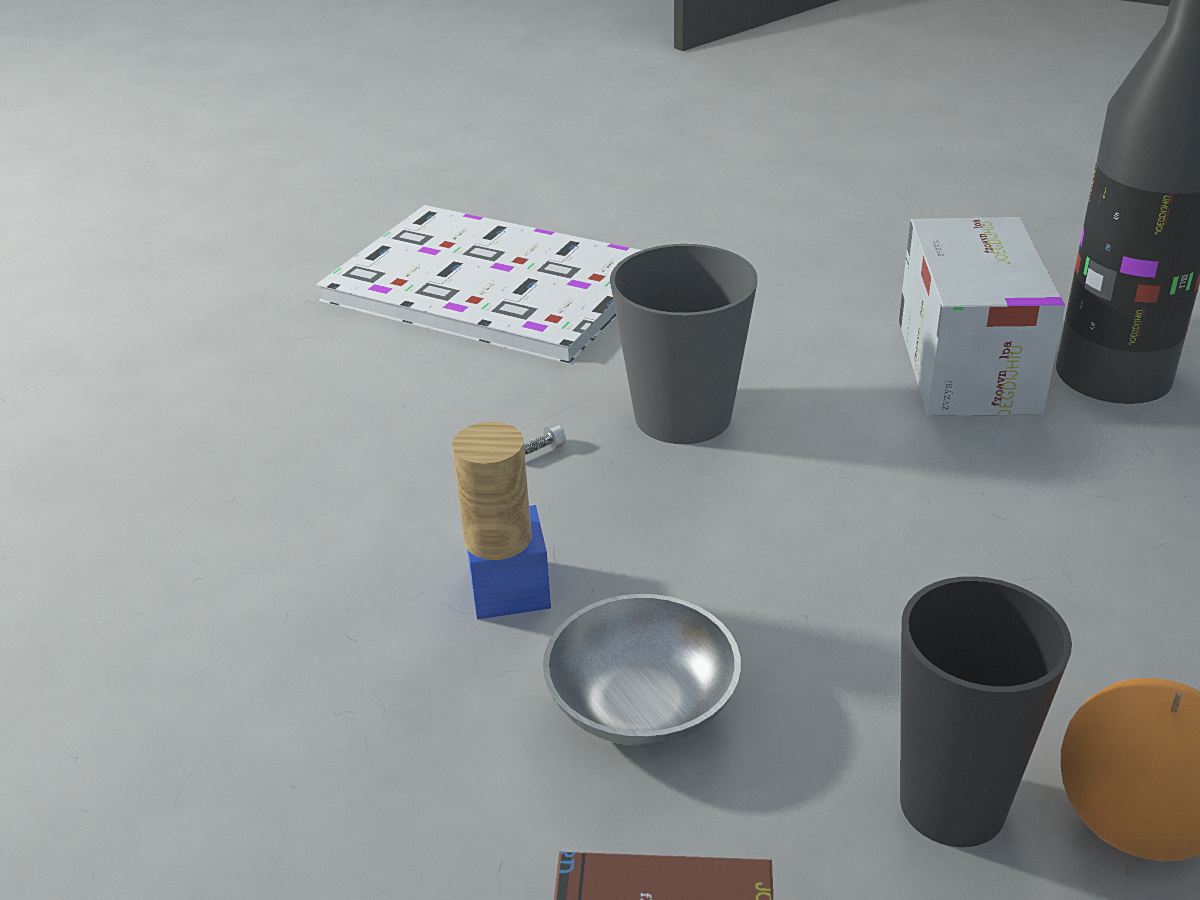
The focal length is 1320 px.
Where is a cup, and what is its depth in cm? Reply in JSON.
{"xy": [968, 722], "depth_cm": 53.4}
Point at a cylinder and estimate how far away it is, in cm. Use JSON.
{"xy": [492, 490], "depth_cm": 67.2}
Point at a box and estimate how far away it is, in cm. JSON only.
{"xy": [979, 317], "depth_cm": 81.8}
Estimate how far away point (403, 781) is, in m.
0.633
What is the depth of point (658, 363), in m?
0.806
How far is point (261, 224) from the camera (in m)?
1.127
